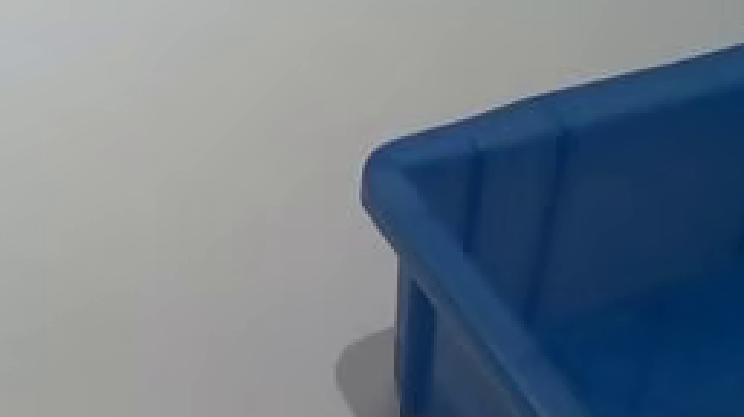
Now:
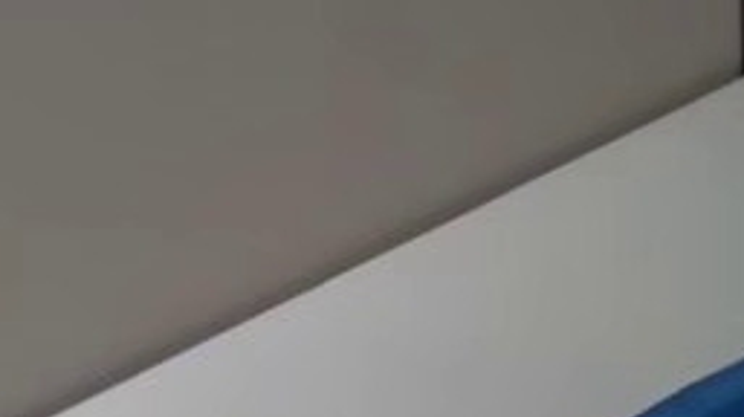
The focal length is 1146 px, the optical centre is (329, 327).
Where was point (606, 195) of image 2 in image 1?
out of view
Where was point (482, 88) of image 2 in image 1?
out of view
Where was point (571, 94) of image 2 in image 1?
out of view
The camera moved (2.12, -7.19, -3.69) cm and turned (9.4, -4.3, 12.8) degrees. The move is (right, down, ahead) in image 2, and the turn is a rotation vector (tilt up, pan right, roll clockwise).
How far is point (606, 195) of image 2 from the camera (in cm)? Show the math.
Same point in image 1: out of view, so can't triangulate
Depth by eye ≈ 55.3 cm
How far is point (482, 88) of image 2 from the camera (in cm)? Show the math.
Same point in image 1: out of view, so can't triangulate
Depth by eye ≈ 54.4 cm
